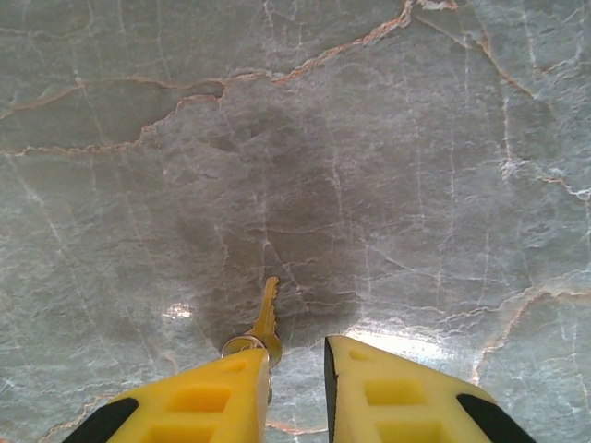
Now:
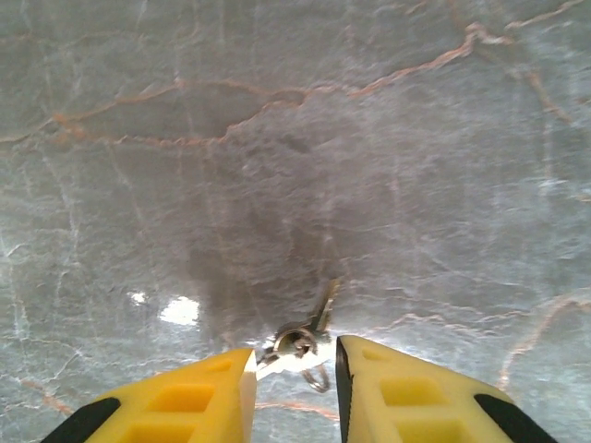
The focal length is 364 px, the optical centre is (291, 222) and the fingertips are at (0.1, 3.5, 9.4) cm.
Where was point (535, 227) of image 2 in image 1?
[498, 215]
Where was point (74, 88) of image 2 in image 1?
out of view
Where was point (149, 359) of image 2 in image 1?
[86, 384]
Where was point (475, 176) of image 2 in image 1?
[426, 163]
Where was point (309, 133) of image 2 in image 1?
[233, 128]
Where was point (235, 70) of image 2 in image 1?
[141, 63]
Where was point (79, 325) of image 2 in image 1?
[7, 354]
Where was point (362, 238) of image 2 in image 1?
[305, 240]
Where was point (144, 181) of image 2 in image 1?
[56, 195]
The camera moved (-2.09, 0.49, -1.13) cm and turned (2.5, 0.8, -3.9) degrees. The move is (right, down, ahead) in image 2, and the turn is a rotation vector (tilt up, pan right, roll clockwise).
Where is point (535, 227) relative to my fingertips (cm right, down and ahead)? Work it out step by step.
Same point in image 1: (498, 215)
Lens distortion: small
With the camera's turn undone = (498, 215) rotated by (-2.5, -0.8, 3.9) degrees = (491, 245)
Shift in x = 491 - 535 = -44 px
Pixels from centre = 491 - 291 = 200 px
Depth = (focal length * move right - pixels from centre * move ahead) / shift = (364 * (-2.09) - 200 * (-1.13)) / (-44) = (-760.76 - (-226)) / (-44) = -534.76 / (-44) = 12.2 cm
Right of the camera = (x - centre x) * depth / focal length = (535 - 291) * 12.2 / 364 = 8.2 cm
Down from the camera = (y - centre y) * depth / focal length = (227 - 222) * 12.2 / 364 = 0.2 cm
Offset = (right, down, depth) - fingertips = (8.2, 0.2, 12.2) - (0.1, 3.5, 9.4) = (8.1, -3.3, 2.8) cm
Between the fingers? no
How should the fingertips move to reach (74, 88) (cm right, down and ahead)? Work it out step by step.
Same point in image 1: out of view, so can't triangulate
Depth by eye ~ 10.4 cm
Right of the camera = (x - centre x) * depth / focal length = (74 - 291) * 10.4 / 364 = -6.2 cm
Down from the camera = (y - centre y) * depth / focal length = (88 - 222) * 10.4 / 364 = -3.8 cm
Offset = (right, down, depth) - fingertips = (-6.2, -3.8, 10.4) - (0.1, 3.5, 9.4) = (-6.3, -7.3, 1.0) cm
Between the fingers? no
